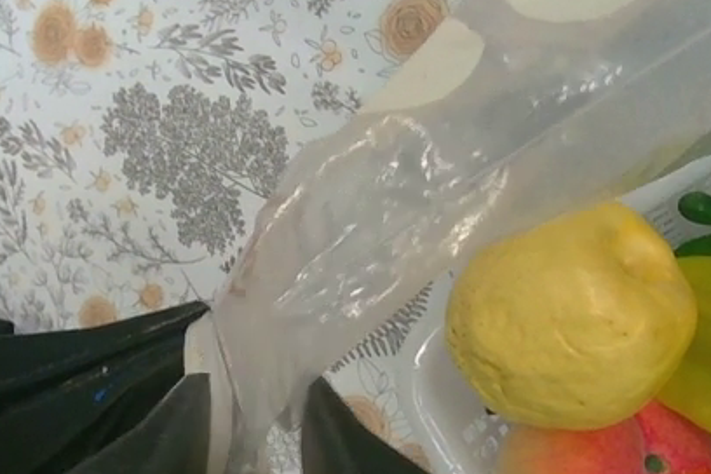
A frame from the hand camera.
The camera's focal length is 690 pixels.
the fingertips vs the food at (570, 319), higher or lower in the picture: Lower.
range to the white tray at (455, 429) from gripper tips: 17.3 cm.
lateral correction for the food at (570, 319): Right.
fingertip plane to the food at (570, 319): 4.1 cm.
